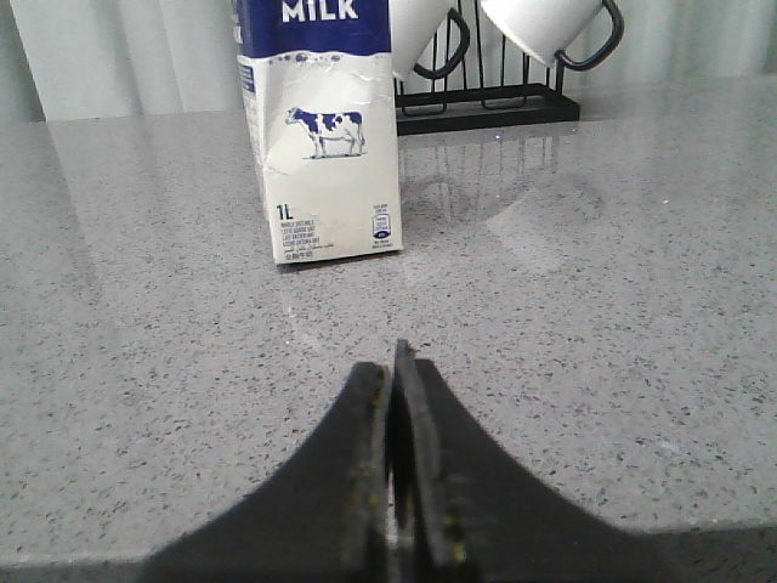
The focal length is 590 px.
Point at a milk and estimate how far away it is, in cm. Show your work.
Pixel: (323, 134)
Opposite edges: (250, 133), (394, 124)
Size in the image = sqrt((394 - 250)^2 + (133 - 124)^2) = 144 px
True size: about 7.5 cm
Distance = focal length * true size / size in the image = 590 * 7.5 / 144 = 30.7 cm
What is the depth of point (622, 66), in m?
0.76
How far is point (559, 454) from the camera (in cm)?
20.0
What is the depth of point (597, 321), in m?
0.27
